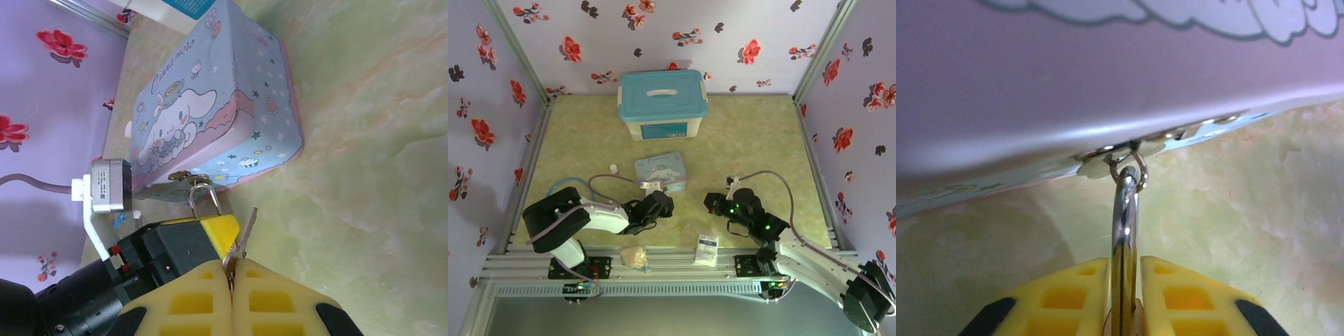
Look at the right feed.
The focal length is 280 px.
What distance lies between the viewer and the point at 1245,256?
138 mm

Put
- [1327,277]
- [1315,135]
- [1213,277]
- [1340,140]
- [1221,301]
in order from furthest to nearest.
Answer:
1. [1340,140]
2. [1315,135]
3. [1327,277]
4. [1213,277]
5. [1221,301]

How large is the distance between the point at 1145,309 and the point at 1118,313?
0.054 ft

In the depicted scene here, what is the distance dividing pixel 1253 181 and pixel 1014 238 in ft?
0.418

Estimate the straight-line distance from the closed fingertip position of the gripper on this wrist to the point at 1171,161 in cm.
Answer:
5.0

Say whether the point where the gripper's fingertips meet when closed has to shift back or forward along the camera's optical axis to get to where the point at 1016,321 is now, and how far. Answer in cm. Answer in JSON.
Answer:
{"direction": "back", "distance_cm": 3.8}

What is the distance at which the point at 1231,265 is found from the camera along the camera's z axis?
0.433ft

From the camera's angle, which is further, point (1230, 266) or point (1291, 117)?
point (1291, 117)

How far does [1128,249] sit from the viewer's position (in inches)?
2.99

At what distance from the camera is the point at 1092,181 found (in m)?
0.103

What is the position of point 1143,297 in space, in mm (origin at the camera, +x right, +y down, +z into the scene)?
(6, 32, 68)

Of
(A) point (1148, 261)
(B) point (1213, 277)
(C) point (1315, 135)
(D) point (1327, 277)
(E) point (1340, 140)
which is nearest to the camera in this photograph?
(A) point (1148, 261)

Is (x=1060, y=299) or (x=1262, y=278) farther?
(x=1262, y=278)

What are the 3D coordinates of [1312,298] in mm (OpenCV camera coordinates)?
(113, 77, 160)

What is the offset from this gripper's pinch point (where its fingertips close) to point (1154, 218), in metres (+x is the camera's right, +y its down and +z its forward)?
(0.013, -0.009, 0.020)

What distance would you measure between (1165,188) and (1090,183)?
0.117 feet

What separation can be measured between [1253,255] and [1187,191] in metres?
0.054

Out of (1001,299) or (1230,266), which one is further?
(1230,266)

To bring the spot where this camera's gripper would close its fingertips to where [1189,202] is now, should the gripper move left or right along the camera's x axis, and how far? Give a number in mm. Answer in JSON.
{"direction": "right", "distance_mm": 31}

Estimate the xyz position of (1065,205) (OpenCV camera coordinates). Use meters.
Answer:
(-0.019, 0.013, 0.097)

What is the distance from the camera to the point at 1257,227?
147 millimetres

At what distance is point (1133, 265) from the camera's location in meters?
0.079

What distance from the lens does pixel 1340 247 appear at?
188 mm

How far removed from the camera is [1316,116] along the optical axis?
20.8 centimetres

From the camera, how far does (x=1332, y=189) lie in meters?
0.198

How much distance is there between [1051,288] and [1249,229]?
0.369ft

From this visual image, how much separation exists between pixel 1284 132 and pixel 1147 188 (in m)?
0.120
